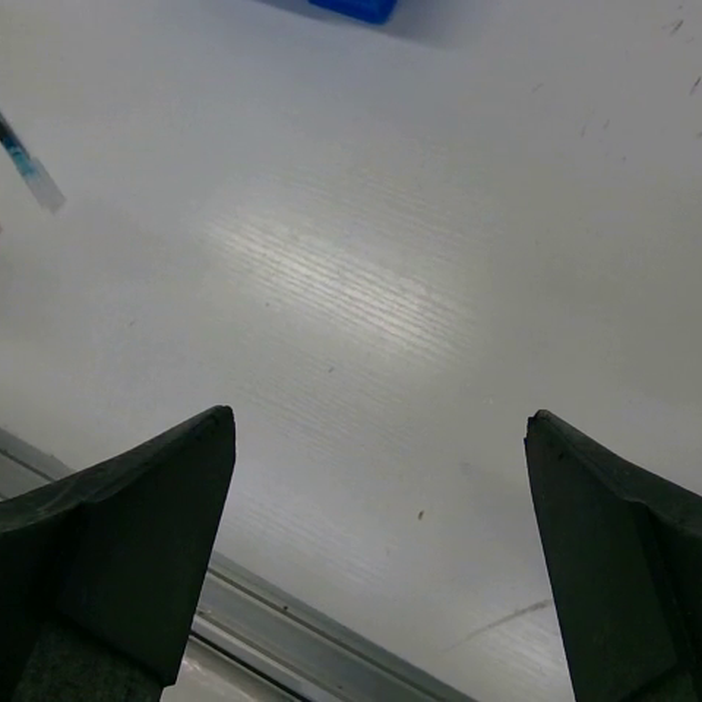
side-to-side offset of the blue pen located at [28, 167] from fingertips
left 26.7 cm
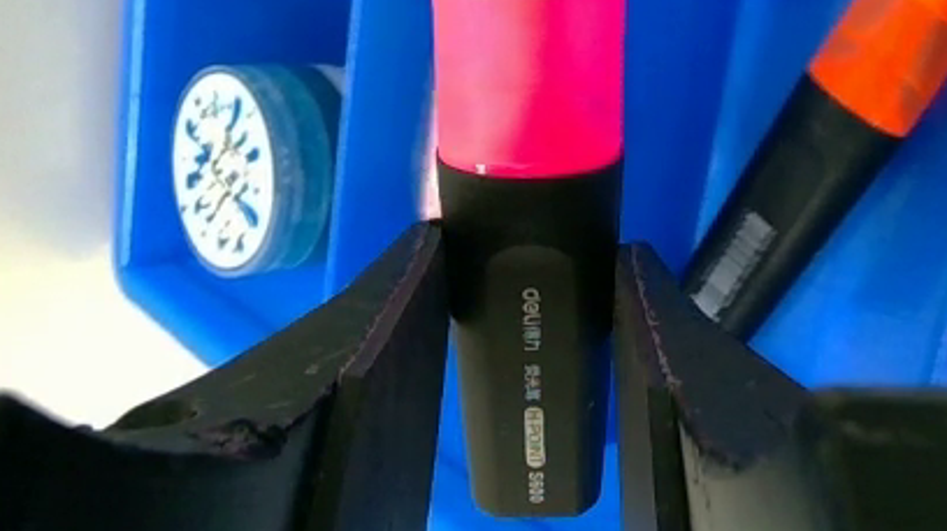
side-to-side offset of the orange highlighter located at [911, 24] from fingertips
right 7.7 cm
